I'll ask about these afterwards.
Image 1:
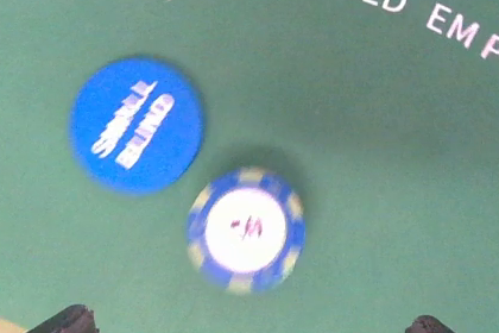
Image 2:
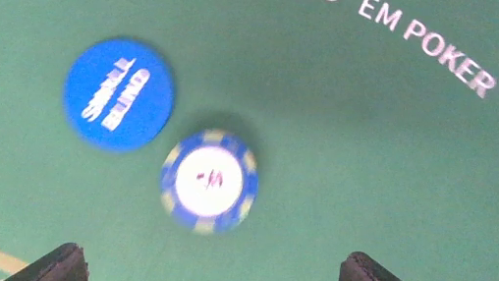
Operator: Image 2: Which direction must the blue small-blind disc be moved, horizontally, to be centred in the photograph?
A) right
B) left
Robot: A)
